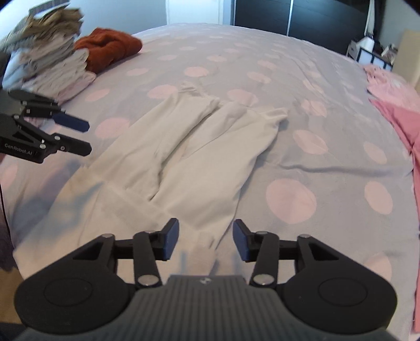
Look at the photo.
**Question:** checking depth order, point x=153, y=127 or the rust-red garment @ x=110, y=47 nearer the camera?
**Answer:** Point x=153, y=127

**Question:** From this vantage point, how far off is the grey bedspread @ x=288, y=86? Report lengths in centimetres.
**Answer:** 46.8 centimetres

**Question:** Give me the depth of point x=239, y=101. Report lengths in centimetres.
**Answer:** 39.8 centimetres

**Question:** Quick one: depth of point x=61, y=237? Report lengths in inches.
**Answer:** 8.0 inches

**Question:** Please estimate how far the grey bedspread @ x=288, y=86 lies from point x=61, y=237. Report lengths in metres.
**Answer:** 0.598 metres

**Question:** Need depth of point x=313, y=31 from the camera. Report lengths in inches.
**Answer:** 61.5 inches

